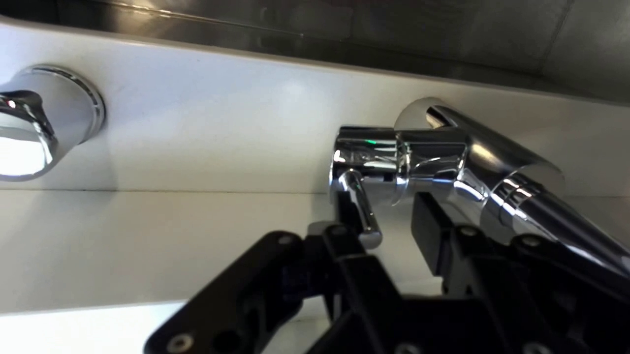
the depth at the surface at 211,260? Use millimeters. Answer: Approximately 204 mm.
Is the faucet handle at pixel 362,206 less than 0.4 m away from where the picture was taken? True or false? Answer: True.
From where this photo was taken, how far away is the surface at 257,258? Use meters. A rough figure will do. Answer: Approximately 0.11 m.
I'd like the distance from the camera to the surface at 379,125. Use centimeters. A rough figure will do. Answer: Approximately 27 cm.
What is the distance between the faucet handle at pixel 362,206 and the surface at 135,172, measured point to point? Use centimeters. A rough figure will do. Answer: Approximately 16 cm.
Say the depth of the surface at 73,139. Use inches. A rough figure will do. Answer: Approximately 7 in.
